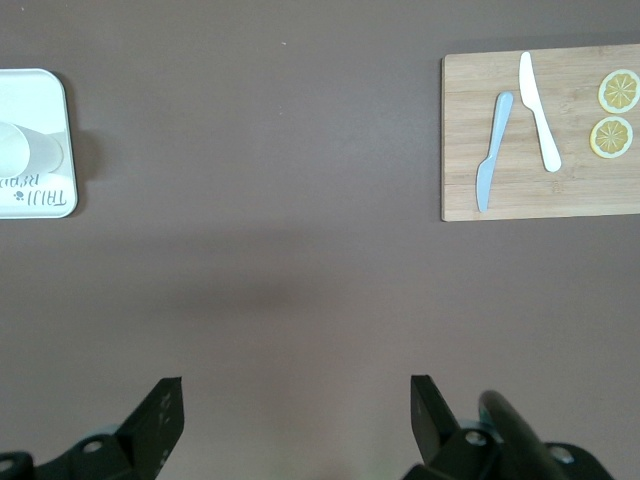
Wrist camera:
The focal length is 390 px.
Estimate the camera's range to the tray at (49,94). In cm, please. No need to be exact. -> 58cm.
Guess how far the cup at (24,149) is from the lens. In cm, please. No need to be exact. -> 55cm.
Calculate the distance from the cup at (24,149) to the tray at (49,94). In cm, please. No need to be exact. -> 9cm.
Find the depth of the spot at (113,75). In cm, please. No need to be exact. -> 57cm.
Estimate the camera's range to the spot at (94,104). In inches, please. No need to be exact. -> 23in.
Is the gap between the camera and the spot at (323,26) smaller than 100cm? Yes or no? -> Yes.
